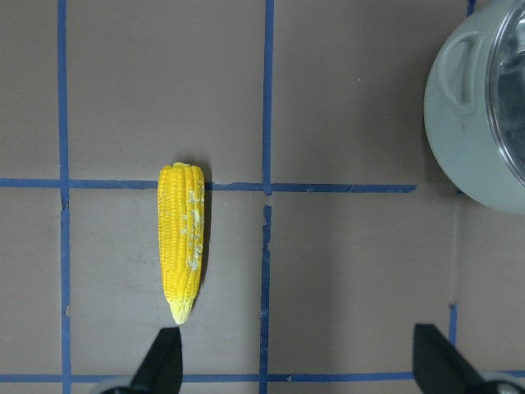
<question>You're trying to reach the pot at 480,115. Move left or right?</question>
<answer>Should be right.</answer>
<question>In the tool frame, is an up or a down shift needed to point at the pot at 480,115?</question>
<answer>You'd move up.</answer>
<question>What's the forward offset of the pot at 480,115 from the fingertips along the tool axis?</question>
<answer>About 202 millimetres.</answer>
